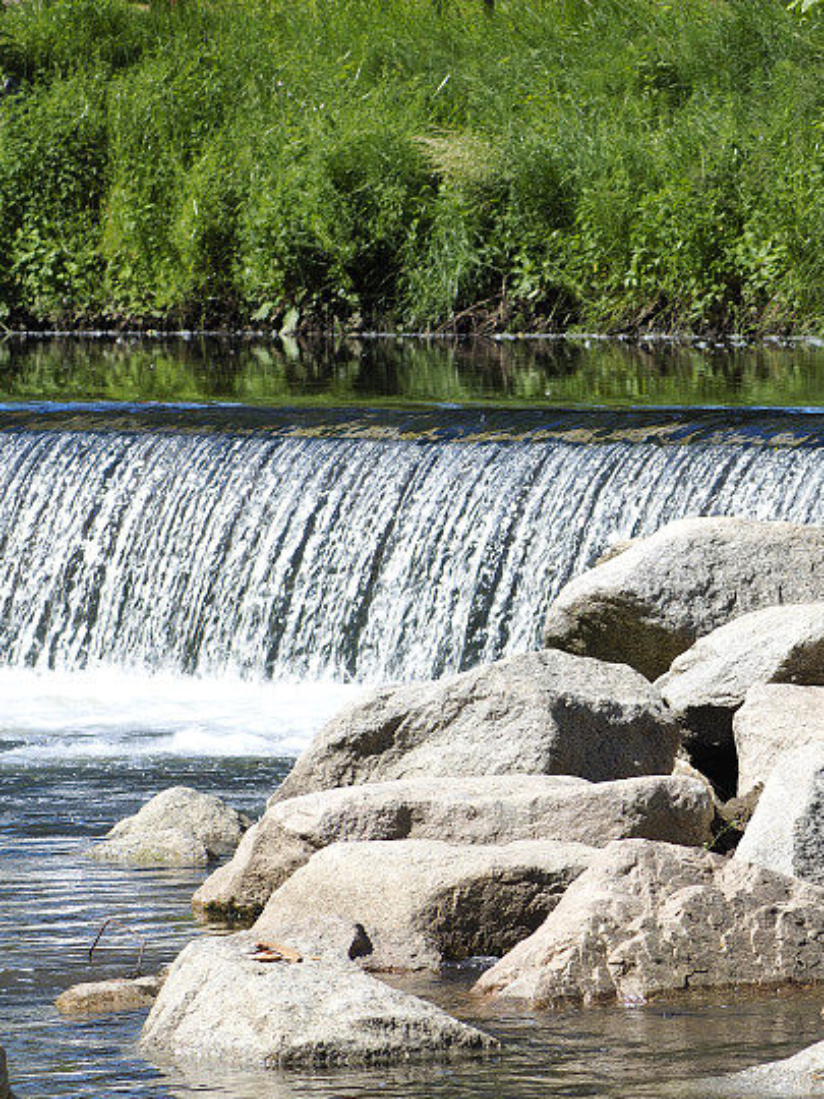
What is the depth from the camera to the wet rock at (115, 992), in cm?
1262.5
